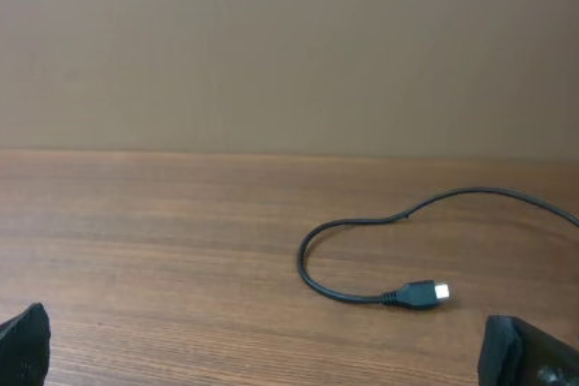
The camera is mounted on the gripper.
To line the gripper up with the whitish-tipped plug at [428, 293], it needs to move twelve centimetres right.
From the viewpoint of this photo, the whitish-tipped plug at [428, 293] is thirty-five centimetres away.
